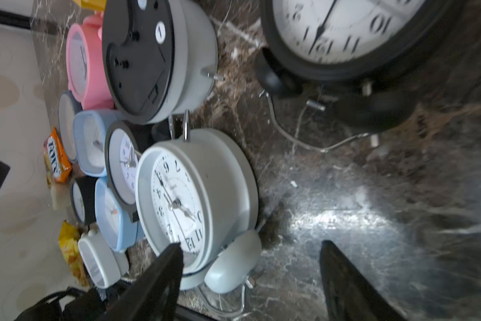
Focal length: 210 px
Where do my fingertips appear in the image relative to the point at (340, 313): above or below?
above
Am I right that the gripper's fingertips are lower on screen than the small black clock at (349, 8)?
yes
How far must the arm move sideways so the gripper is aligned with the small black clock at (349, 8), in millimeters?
right by 39
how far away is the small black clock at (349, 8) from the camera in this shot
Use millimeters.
82
